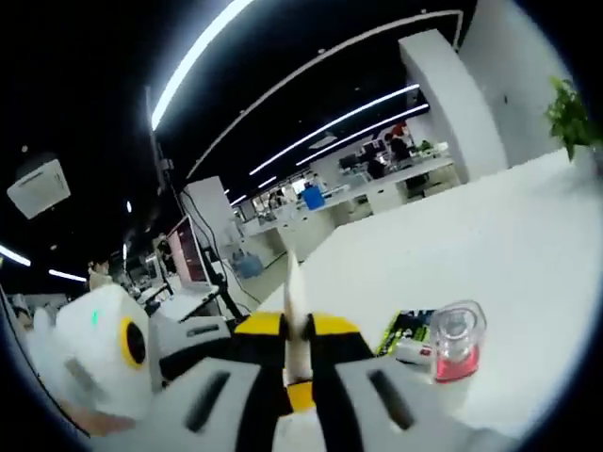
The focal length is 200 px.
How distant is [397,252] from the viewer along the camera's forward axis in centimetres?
54.1

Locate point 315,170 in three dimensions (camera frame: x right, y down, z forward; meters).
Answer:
(0.464, -1.588, 5.705)

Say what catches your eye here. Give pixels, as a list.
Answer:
- tube (295,282)
- plant (570,114)
- white table (528,236)

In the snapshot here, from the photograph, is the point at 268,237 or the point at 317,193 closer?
the point at 317,193

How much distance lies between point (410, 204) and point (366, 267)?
587 millimetres

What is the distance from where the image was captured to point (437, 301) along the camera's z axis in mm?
277

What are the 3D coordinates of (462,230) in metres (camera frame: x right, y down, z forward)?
(0.472, 0.017, 0.432)

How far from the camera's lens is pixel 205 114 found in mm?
2400

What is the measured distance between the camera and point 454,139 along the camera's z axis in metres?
1.749

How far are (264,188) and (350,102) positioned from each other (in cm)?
335.2

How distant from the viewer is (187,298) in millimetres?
587

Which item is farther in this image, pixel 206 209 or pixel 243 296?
pixel 206 209

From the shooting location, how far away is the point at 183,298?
59.5 centimetres

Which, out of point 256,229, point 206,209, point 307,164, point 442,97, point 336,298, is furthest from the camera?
point 307,164

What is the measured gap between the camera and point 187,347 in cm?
10.4

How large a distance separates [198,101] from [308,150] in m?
3.818

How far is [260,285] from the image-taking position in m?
2.916
